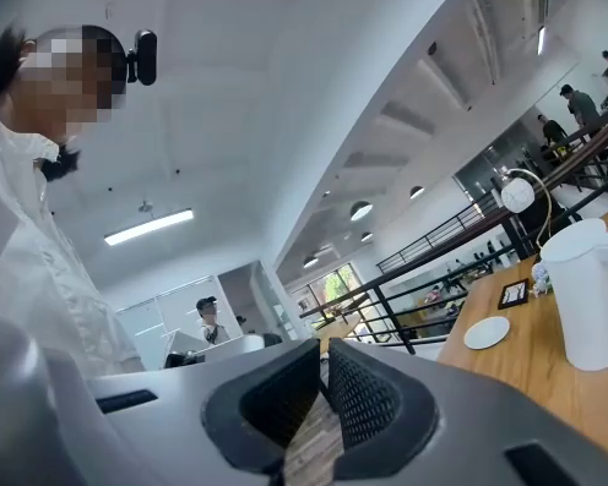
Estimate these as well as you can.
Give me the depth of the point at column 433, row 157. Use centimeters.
roughly 471.1 cm
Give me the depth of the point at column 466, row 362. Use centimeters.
roughly 34.6 cm
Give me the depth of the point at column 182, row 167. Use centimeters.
roughly 252.5 cm
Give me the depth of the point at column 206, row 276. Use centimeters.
roughly 313.1 cm
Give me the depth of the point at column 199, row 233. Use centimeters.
roughly 336.7 cm
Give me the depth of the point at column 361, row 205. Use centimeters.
roughly 364.1 cm
